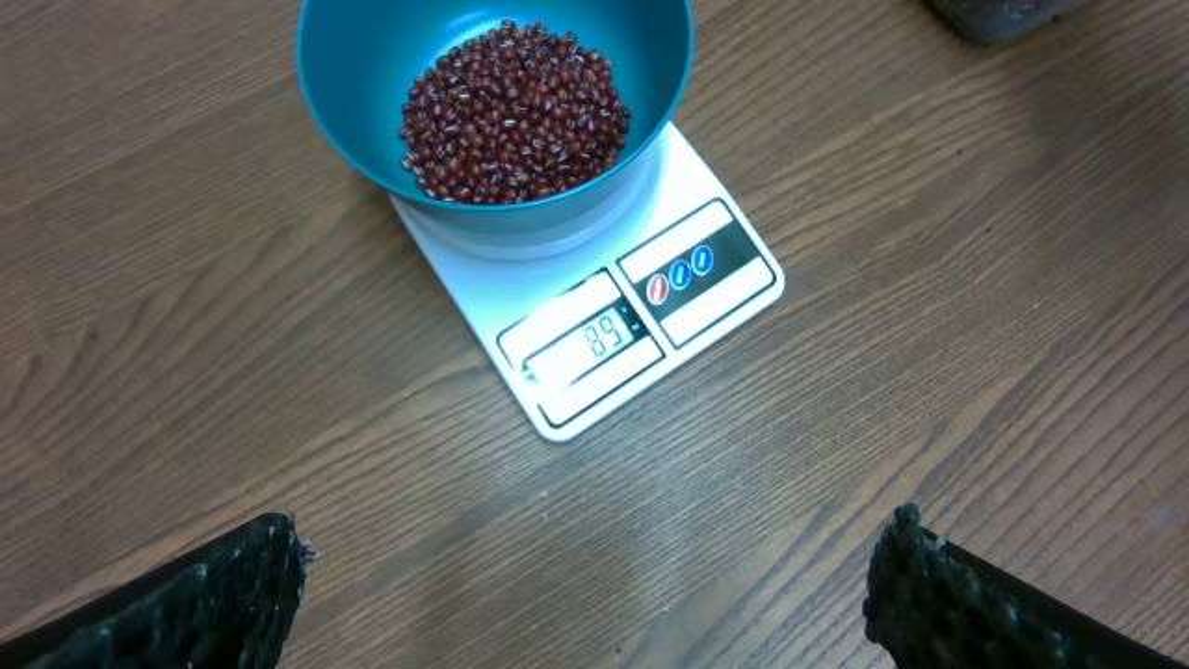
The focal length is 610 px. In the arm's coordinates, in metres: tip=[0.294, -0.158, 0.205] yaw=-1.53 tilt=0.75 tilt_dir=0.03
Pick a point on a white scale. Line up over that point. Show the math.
White scale: pixel (597, 300)
Where the gripper would land: (589, 527)
Offset right in the picture ≈ 0.003 m
Offset up in the picture ≈ 0.111 m
Picture right, in the arm's axes = (cos(yaw), sin(yaw)) = (cos(-1.53), sin(-1.53)) = (0.041, -0.999)
Picture up, in the arm's axes = (-sin(yaw), cos(yaw)) = (0.999, 0.041)
Move = offset right * picture right + offset up * picture up = 0.003 * (0.041, -0.999) + 0.111 * (0.999, 0.041) = (0.111, 0.002) m
Target = tip + move = (0.294, -0.158) + (0.111, 0.002) = (0.405, -0.156) m
Length of the move = sqrt(0.111^2 + 0.002^2) = 0.111 m
Lined up to begin with (within 0.02 m)? 0.111 >= 0.02, so no
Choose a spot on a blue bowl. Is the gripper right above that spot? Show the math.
Blue bowl: pixel (368, 39)
Where the gripper would land: (589, 527)
Offset right in the picture ≈ -0.110 m
Offset up in the picture ≈ 0.223 m
Picture right, in the arm's axes = (cos(yaw), sin(yaw)) = (cos(-1.53), sin(-1.53)) = (0.041, -0.999)
Picture up, in the arm's axes = (-sin(yaw), cos(yaw)) = (0.999, 0.041)
Move = offset right * picture right + offset up * picture up = -0.110 * (0.041, -0.999) + 0.223 * (0.999, 0.041) = (0.218, 0.119) m
Target = tip + move = (0.294, -0.158) + (0.218, 0.119) = (0.512, -0.039) m
Length of the move = sqrt(0.218^2 + 0.119^2) = 0.248 m
Lined up (within 0.02 m)? 0.248 >= 0.02, so no
